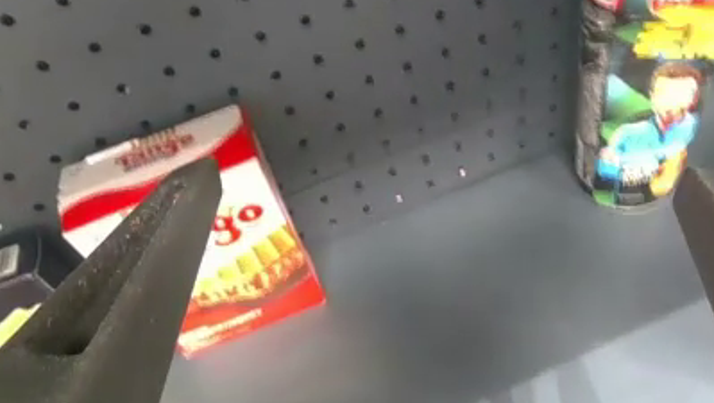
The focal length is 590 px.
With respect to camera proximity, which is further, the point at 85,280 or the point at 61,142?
the point at 61,142

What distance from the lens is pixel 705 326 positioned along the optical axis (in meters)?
0.327

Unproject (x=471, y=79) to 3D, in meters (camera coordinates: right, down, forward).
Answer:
(0.073, -0.077, 0.368)

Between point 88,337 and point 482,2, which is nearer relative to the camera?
point 88,337

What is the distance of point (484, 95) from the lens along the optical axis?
37.9 centimetres

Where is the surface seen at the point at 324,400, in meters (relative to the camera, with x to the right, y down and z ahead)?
(-0.018, 0.117, 0.346)

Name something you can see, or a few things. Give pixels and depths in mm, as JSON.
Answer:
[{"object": "back can", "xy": [661, 49], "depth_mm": 300}]

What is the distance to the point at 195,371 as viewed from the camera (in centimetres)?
37.8

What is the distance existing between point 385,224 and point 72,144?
0.207 meters

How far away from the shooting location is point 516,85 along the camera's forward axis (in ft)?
1.250

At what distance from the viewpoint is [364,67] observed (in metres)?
0.339

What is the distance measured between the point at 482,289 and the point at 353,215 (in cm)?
10.4

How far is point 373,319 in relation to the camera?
0.376m

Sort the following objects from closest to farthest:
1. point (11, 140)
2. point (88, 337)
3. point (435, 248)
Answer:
point (88, 337), point (11, 140), point (435, 248)

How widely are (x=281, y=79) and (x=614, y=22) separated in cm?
17.9

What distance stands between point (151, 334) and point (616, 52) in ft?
0.962

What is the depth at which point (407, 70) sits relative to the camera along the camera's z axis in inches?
13.82

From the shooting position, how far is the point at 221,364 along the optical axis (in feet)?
1.237
